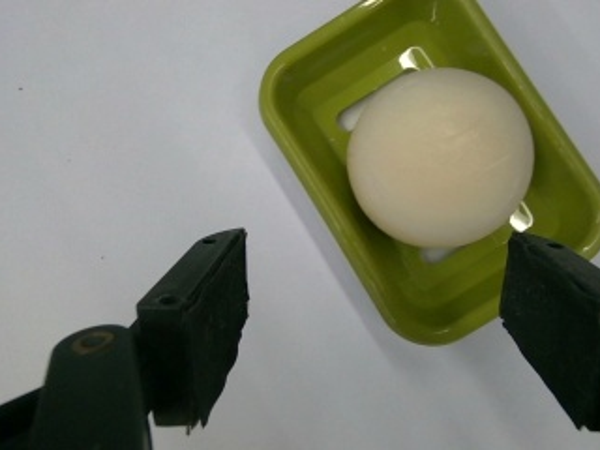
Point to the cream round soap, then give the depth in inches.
(439,154), 5 inches
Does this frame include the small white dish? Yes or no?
no
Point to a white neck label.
I can't find the white neck label in this picture.
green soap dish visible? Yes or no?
yes
